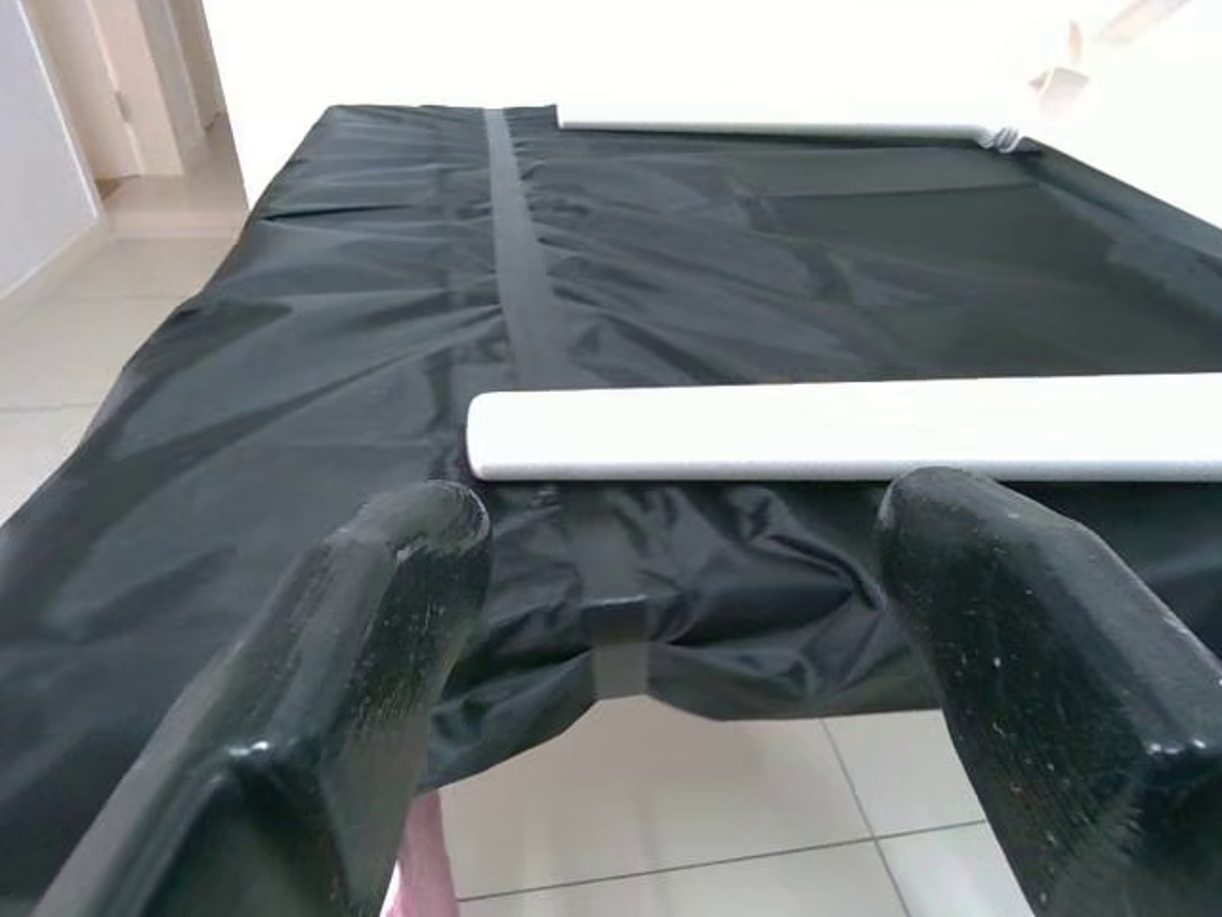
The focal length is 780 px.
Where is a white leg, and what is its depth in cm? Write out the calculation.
Location: (841, 430)
Edges: (843, 383), (843, 480)
Size in the image = 480 - 383 = 97 px
Real size ≈ 2.8 cm
Depth = focal length · real size / size in the image = 780 · 2.8 / 97 = 22.5 cm
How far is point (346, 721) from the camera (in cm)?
6.1
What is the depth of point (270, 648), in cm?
6.2
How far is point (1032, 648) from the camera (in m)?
0.069
